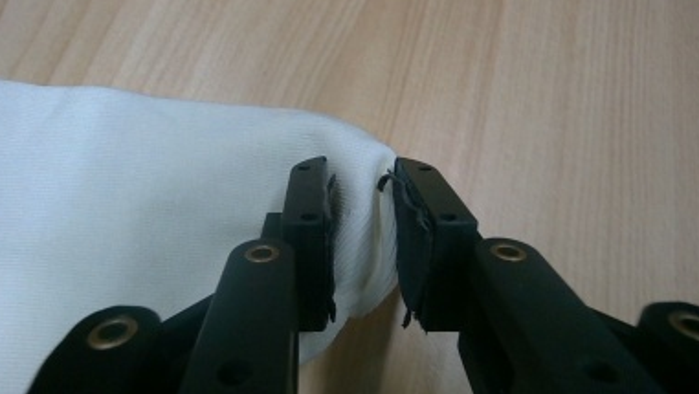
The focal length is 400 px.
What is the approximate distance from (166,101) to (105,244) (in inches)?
1.80

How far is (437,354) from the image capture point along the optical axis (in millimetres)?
103

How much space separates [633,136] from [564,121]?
0.076 feet

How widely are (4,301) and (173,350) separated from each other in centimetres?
5.7

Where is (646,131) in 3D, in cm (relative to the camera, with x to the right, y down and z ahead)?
(9.8, -2.2, 13.4)

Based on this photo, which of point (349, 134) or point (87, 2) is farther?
point (87, 2)

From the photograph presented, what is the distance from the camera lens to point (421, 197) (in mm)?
84

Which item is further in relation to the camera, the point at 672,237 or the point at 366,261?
the point at 672,237

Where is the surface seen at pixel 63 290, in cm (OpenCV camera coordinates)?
(-6.6, 2.2, 8.8)

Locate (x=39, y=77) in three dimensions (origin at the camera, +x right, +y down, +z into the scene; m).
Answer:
(-0.097, -0.037, 0.120)

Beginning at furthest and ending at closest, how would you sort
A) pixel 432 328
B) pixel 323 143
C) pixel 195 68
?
pixel 195 68 > pixel 323 143 > pixel 432 328

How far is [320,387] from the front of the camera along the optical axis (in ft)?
0.321

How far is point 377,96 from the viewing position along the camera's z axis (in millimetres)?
129

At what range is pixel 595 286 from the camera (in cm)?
11.4

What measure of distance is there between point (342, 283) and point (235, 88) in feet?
0.235

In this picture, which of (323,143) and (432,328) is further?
(323,143)

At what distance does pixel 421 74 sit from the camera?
0.134 m

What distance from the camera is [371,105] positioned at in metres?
0.128

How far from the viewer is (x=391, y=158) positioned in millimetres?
107

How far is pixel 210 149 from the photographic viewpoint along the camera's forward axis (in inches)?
4.05

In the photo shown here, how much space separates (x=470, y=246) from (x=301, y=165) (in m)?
0.044

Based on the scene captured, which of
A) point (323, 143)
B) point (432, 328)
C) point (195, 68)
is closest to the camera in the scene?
point (432, 328)

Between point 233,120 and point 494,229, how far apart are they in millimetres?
80
